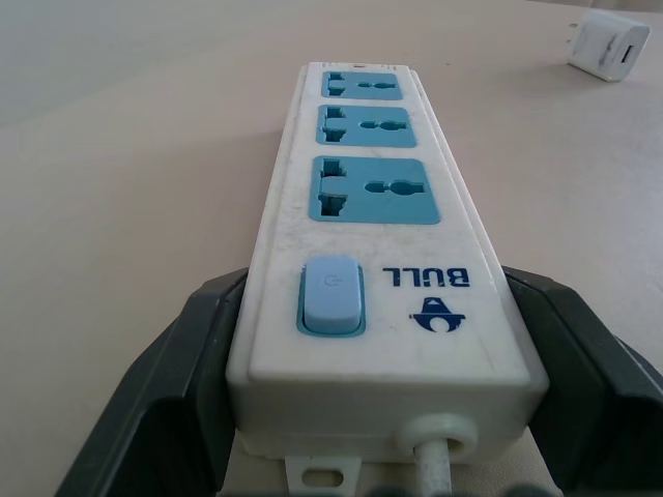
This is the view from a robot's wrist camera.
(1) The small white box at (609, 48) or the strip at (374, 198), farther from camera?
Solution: The small white box
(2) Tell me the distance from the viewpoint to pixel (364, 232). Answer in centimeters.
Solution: 9.4cm
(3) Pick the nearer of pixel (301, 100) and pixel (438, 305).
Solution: Pixel (438, 305)
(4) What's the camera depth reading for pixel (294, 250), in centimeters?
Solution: 8.9cm
